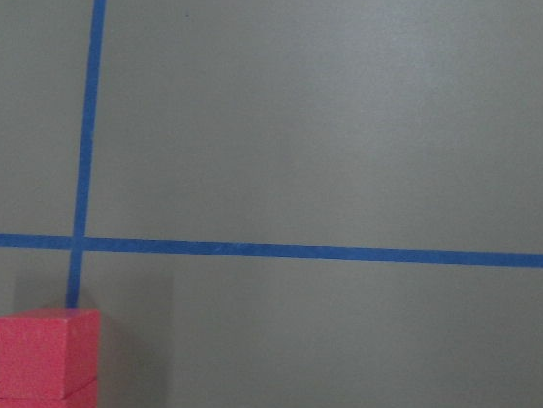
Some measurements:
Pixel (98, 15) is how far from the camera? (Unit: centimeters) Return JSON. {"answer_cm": 36.2}
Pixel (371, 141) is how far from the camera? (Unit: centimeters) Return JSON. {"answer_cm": 34.1}
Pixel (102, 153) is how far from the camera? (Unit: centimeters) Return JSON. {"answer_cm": 35.1}
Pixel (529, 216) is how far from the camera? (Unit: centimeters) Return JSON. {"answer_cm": 33.0}
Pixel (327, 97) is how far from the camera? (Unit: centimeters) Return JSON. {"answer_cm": 34.6}
